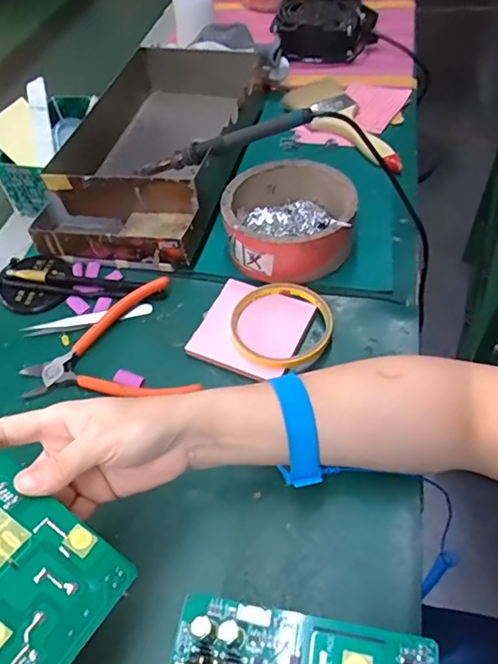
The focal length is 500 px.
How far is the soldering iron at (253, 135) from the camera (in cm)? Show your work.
Edge pixels: (141, 174), (329, 105)
Actual span across the line of sight ≈ 19.7 cm
Apparent span = √((329 − 141)² + (174 − 105)²) = 200 px
Distance from the camera = focal length × actual span / apparent span = 500 × 19.7 / 200 = 49.2 cm
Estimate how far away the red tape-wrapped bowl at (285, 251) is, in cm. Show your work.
Edge pixels: (220, 210), (358, 210)
Actual span across the line of sight ≈ 13.1 cm
Apparent span = 358 − 220 = 138 px
Distance from the camera = focal length × actual span / apparent span = 500 × 13.1 / 138 = 47.5 cm
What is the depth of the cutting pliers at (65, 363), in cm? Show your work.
Edge pixels: (30, 390), (201, 390)
Actual span across the line of sight ≈ 14.5 cm
Apparent span = 201 − 30 = 171 px
Distance from the camera = focal length × actual span / apparent span = 500 × 14.5 / 171 = 42.4 cm
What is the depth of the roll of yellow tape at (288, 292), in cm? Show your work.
Edge pixels: (230, 326), (333, 326)
Actual span across the line of sight ≈ 8.7 cm
Apparent span = 333 − 230 = 103 px
Distance from the camera = focal length × actual span / apparent span = 500 × 8.7 / 103 = 42.2 cm
